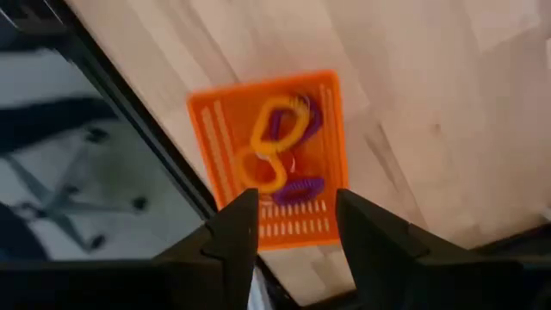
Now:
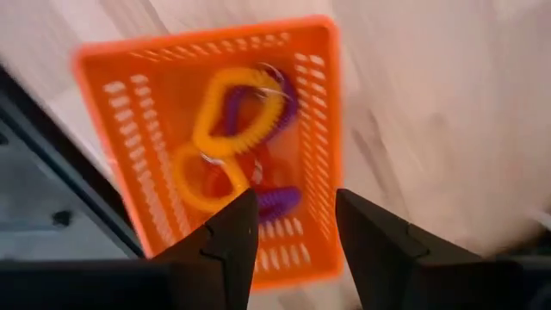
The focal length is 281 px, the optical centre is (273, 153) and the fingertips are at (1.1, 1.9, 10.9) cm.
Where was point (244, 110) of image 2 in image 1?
[284, 123]
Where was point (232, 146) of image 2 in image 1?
[275, 148]
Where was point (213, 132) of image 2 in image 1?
[263, 138]
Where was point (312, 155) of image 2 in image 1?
[330, 155]
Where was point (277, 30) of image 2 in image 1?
[302, 78]
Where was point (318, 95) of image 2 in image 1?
[331, 115]
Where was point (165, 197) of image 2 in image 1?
[231, 180]
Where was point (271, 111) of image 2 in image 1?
[301, 124]
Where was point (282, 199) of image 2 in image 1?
[311, 185]
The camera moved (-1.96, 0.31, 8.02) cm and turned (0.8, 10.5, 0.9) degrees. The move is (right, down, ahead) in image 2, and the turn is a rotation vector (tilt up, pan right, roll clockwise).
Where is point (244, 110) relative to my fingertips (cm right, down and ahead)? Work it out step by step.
In image 1: (284, 123)
Lens distortion: small
Corrected for the turn = (284, 123) rotated by (-0.8, -10.5, -0.9) degrees = (232, 127)
Parallax in y = 127 - 110 = 17 px
Pixels from centre = 127 - 153 = -26 px
Depth = (focal length × move down - pixels from centre × move ahead) / parallax = (281 × 0.31 - (-26) × 8.02) / 17 = (87.11 - (-208.52)) / 17 = 295.63 / 17 = 17.4 cm
Right of the camera = (x - centre x) × depth / focal length = (244 - 273) × 17.4 / 281 = -1.8 cm
Down from the camera = (y - centre y) × depth / focal length = (110 - 153) × 17.4 / 281 = -2.7 cm
From the fingertips = (right, down, depth) - fingertips = (-1.8, -2.7, 17.4) - (1.1, 1.9, 10.9) = (-2.9, -4.6, 6.5) cm
Between the fingers? no
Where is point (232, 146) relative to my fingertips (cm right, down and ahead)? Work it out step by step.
In image 1: (275, 148)
Lens distortion: small
Corrected for the turn = (275, 148) rotated by (-0.8, -10.5, -0.9) degrees = (223, 152)
Parallax in x = 223 - 232 = -9 px, too small to triangulate
Depth ≈ 16.4 cm
Right of the camera = (x - centre x) × depth / focal length = (232 - 273) × 16.4 / 281 = -2.4 cm
Down from the camera = (y - centre y) × depth / focal length = (146 - 153) × 16.4 / 281 = -0.4 cm
From the fingertips = (right, down, depth) - fingertips = (-2.4, -0.4, 16.4) - (1.1, 1.9, 10.9) = (-3.5, -2.3, 5.5) cm
Between the fingers? no
